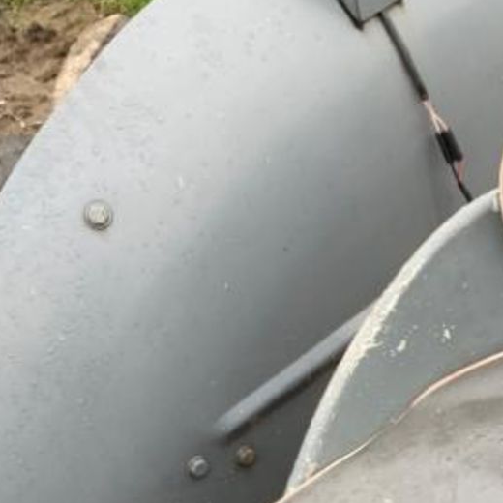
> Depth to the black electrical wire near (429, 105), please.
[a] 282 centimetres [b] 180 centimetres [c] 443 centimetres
[b] 180 centimetres
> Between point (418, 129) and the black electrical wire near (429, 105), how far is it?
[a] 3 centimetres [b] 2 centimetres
[b] 2 centimetres
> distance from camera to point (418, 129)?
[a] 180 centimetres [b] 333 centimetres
[a] 180 centimetres
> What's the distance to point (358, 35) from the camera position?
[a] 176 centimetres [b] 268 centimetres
[a] 176 centimetres
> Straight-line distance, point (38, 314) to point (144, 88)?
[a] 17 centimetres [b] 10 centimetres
[a] 17 centimetres
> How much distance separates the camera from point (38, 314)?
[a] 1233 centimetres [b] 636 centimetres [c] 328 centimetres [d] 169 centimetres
[d] 169 centimetres
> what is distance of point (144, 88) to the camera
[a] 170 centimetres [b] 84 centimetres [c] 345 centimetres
[a] 170 centimetres
